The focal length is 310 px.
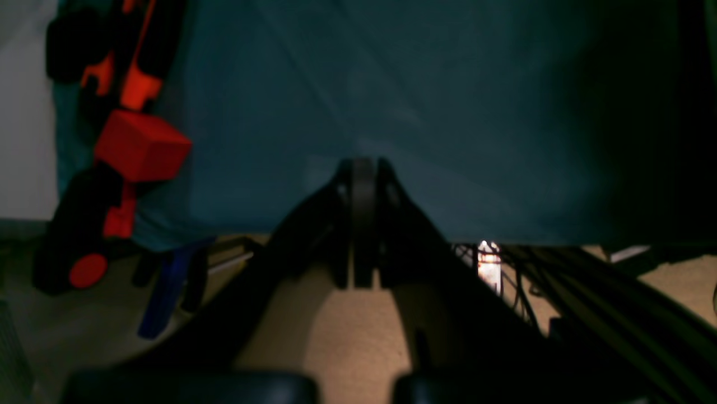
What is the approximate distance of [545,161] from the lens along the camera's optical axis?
0.157 meters

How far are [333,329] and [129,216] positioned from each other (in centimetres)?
96.8

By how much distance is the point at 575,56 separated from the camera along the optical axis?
148 mm

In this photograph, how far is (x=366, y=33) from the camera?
168mm

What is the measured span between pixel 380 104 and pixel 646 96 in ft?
0.423

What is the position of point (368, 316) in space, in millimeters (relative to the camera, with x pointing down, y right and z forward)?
(382, 15, 1047)

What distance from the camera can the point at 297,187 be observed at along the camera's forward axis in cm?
18.9

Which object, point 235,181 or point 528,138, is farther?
point 235,181

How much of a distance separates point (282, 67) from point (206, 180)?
89 mm

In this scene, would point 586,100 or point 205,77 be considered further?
point 205,77

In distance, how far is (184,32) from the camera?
0.190 m

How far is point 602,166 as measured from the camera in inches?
5.99

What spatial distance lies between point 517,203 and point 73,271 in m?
0.270

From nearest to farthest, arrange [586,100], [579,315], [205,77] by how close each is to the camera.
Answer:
[586,100] → [205,77] → [579,315]

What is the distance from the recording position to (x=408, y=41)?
0.164 metres

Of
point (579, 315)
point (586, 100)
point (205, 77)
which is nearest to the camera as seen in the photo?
point (586, 100)

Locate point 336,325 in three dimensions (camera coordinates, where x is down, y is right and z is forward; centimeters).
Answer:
(42.6, -9.9, 107.5)

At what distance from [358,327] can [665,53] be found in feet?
3.469

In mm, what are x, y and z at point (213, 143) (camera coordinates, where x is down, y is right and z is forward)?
(-40, -98, 197)

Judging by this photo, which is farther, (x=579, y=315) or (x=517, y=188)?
(x=579, y=315)

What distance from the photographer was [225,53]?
186 mm

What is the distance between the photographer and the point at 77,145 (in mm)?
217

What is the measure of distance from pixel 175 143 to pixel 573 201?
0.759ft
